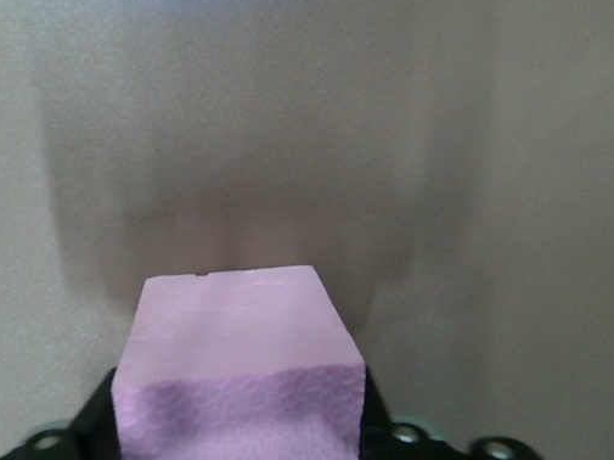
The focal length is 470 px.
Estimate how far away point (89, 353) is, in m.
0.166
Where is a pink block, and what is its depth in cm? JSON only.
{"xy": [237, 386], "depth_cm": 10.5}
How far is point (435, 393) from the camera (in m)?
0.192
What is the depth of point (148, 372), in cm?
10.6
